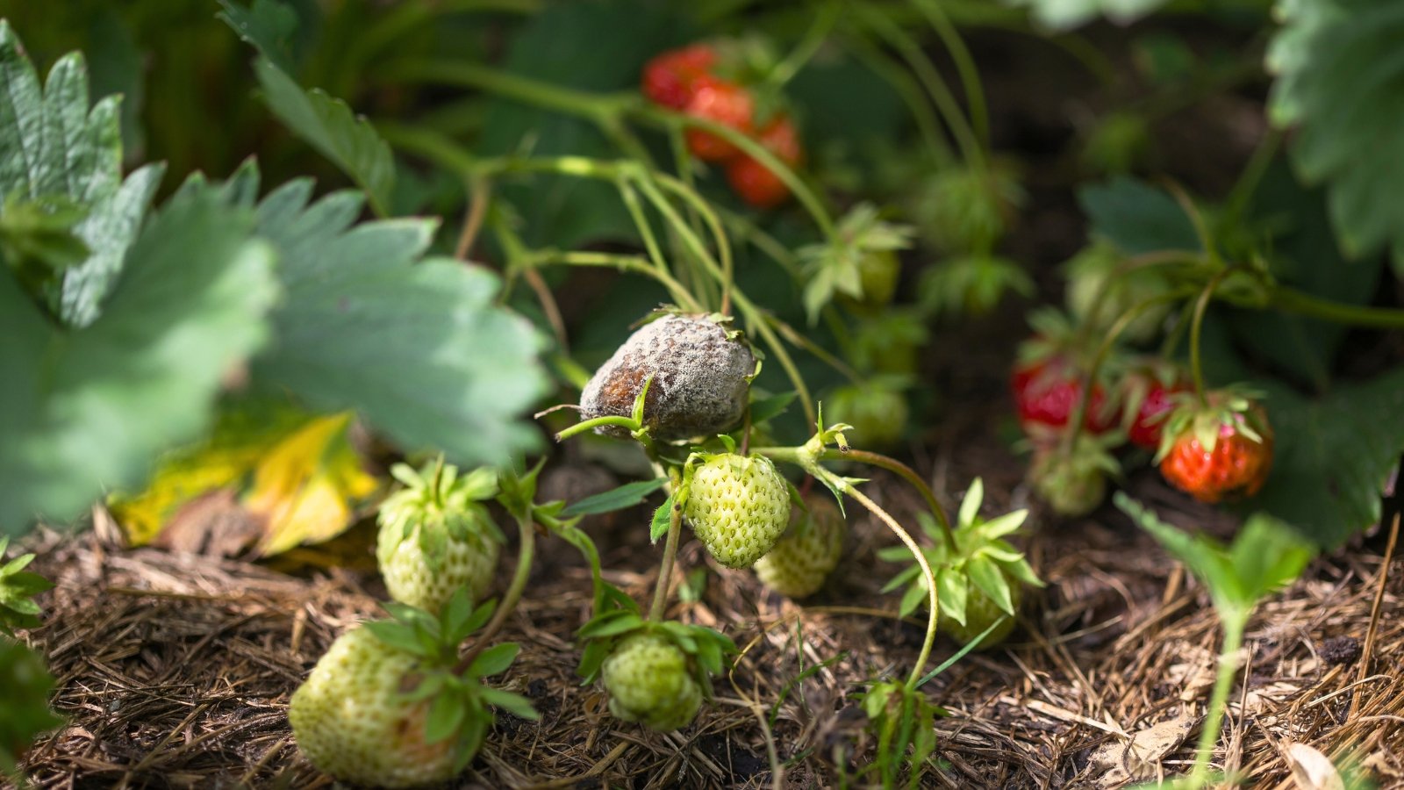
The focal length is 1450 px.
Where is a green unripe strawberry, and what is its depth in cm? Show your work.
Pixel: (368, 717)
Opposite edges: (320, 659), (423, 783)
Size in the image = sqrt((423 - 320)^2 + (783 - 659)^2) = 161 px
Actual size ≈ 2.5 cm
Depth = focal length * actual size / size in the image = 1450 * 2.5 / 161 = 22.5 cm
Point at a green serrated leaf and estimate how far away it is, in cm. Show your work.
Pixel: (397, 332)
Opposite edges: (259, 219), (533, 444)
Size in the image = sqrt((533 - 259)^2 + (444 - 219)^2) = 355 px
Actual size ≈ 5.2 cm
Depth = focal length * actual size / size in the image = 1450 * 5.2 / 355 = 21.2 cm
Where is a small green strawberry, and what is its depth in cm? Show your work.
Pixel: (404, 698)
Opposite edges: (299, 745), (516, 647)
Size in the image = sqrt((516 - 299)^2 + (745 - 647)^2) = 238 px
Actual size ≈ 3.7 cm
Depth = focal length * actual size / size in the image = 1450 * 3.7 / 238 = 22.5 cm
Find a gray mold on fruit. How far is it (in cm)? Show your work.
Pixel: (677, 378)
Opposite edges: (580, 394), (755, 366)
Size in the image = sqrt((755 - 580)^2 + (394 - 366)^2) = 177 px
Actual size ≈ 3.0 cm
Depth = focal length * actual size / size in the image = 1450 * 3.0 / 177 = 24.6 cm
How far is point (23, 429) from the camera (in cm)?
19.1
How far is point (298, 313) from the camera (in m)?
0.216
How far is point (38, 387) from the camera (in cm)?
19.8
